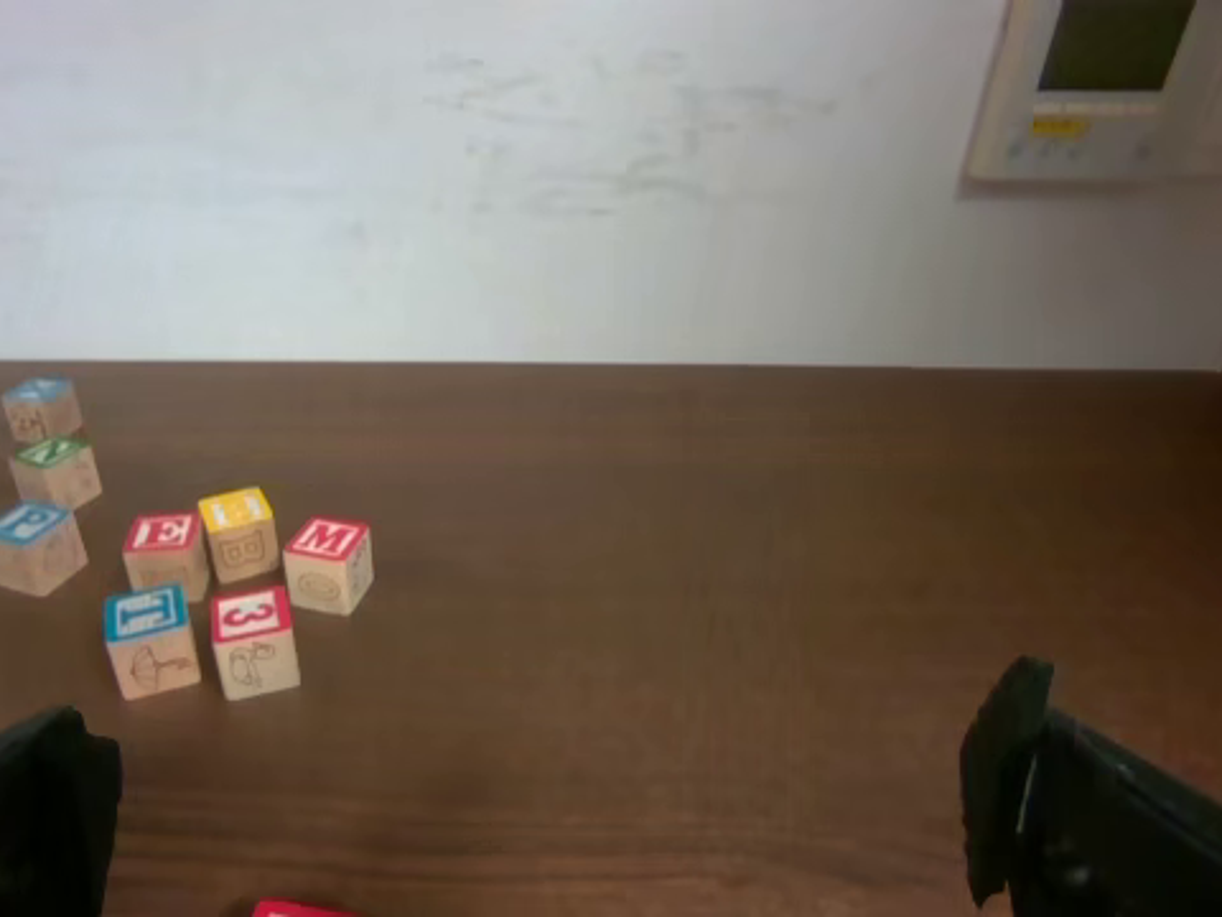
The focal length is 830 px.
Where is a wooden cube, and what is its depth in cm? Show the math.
Position in the image: (332, 551)
Opposite edges: (328, 520), (328, 610)
Size in pixels = 610 - 520 = 90 px
Real size: about 4.0 cm
Distance = focal length * real size / size in pixels = 830 * 4.0 / 90 = 36.9 cm
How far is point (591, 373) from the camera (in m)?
0.616
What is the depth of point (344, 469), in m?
0.491
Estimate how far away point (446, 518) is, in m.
0.445
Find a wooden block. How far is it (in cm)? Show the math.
Position in the image: (151, 648)
Opposite edges: (139, 591), (159, 691)
Size in pixels = sqrt((159 - 139)^2 + (691 - 591)^2) = 102 px
Real size: about 4.1 cm
Distance = focal length * real size / size in pixels = 830 * 4.1 / 102 = 33.4 cm
